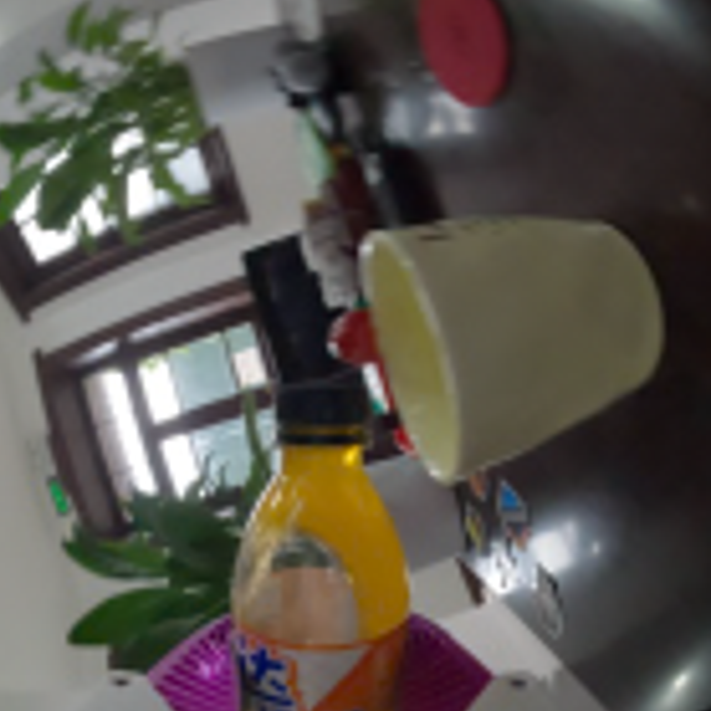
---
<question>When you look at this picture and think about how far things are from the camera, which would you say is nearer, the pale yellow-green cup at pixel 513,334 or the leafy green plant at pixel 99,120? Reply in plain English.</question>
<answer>I'd say the pale yellow-green cup.</answer>
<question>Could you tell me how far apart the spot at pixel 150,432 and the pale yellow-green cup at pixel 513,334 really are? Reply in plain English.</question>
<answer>Around 4172 mm, point to point.</answer>
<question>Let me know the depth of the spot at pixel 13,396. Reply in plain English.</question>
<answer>3201 mm.</answer>
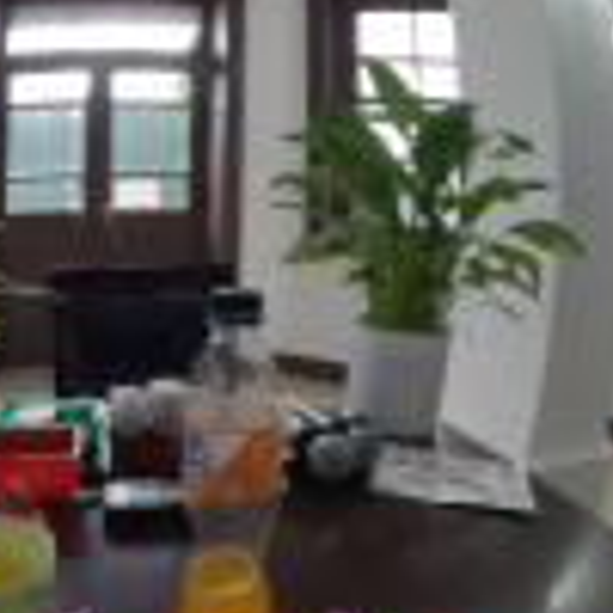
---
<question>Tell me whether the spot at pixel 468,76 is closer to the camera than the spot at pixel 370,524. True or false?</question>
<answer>False</answer>
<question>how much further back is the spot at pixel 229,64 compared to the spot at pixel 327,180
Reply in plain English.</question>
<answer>Close to 2653 mm.</answer>
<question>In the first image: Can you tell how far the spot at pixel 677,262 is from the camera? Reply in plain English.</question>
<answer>The spot at pixel 677,262 sits about 127 mm away.</answer>
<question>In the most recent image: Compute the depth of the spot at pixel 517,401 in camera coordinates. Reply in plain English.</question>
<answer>1427 mm from the camera.</answer>
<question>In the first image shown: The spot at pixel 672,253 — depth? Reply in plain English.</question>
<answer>Somewhere near 129 mm.</answer>
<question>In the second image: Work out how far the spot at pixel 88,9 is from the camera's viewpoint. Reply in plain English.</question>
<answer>3454 mm, roughly.</answer>
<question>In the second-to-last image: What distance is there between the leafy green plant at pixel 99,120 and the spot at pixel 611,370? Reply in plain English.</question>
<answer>They're about 797 mm apart.</answer>
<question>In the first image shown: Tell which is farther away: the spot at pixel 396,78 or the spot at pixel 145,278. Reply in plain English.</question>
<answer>The spot at pixel 145,278 is farther.</answer>
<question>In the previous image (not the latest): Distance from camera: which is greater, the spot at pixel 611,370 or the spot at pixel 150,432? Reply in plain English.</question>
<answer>The spot at pixel 150,432, by depth.</answer>
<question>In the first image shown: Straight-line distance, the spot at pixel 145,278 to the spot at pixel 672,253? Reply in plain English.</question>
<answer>Straight line: 3903 mm.</answer>
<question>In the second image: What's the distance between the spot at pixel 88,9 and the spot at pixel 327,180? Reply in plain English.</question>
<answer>About 3726 mm, straight-line.</answer>
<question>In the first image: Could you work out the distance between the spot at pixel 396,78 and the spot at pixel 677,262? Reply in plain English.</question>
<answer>Around 278 mm, point to point.</answer>
